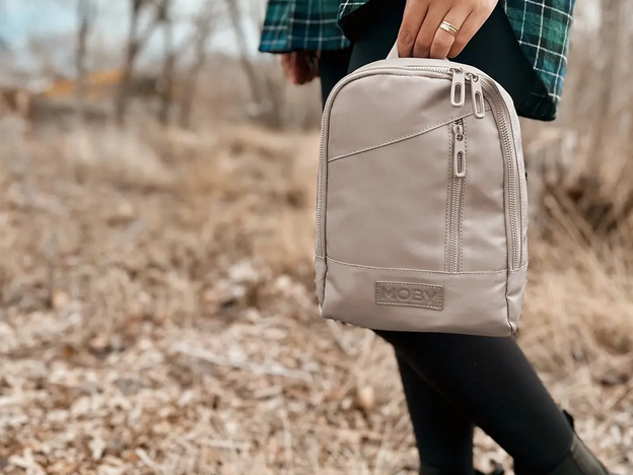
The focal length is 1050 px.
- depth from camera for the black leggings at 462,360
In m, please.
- 1.196 meters
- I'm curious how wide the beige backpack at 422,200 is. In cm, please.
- 21.7 centimeters
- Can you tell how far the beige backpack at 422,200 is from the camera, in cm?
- 110.1 centimeters
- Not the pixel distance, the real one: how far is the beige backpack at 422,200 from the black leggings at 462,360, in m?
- 0.205 meters
